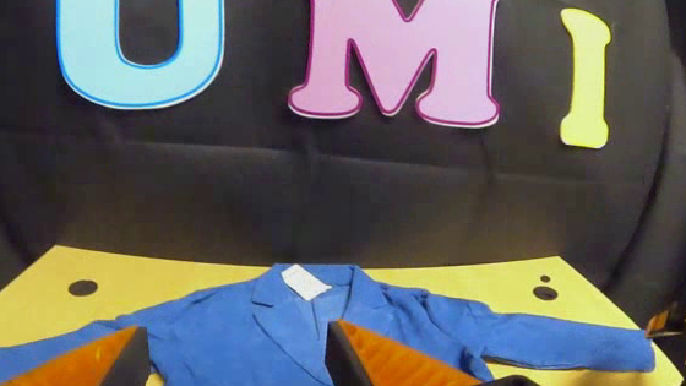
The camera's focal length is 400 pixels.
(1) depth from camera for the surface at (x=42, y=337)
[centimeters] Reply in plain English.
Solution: Seen from the camera, the surface at (x=42, y=337) lies at a depth of 39.1 cm.
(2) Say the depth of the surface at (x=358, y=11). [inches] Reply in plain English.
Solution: The z-distance from the camera to the surface at (x=358, y=11) is 20.1 in.
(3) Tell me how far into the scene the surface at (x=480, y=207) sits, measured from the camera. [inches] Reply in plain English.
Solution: In this image, the depth of the surface at (x=480, y=207) is roughly 28.1 in.
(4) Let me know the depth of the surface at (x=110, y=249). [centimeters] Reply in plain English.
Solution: The z-distance from the camera to the surface at (x=110, y=249) is 63.9 cm.
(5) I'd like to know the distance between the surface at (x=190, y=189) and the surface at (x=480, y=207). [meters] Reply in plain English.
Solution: The actual distance between the surface at (x=190, y=189) and the surface at (x=480, y=207) is close to 0.526 m.
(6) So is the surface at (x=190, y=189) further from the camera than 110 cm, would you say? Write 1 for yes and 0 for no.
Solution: 0
